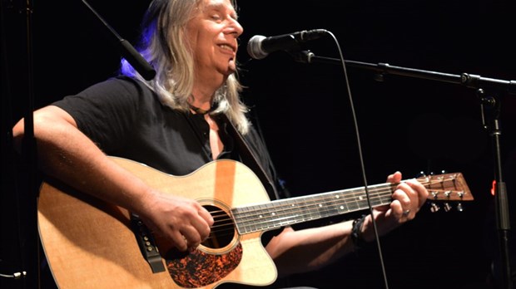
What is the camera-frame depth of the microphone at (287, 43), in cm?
237.9
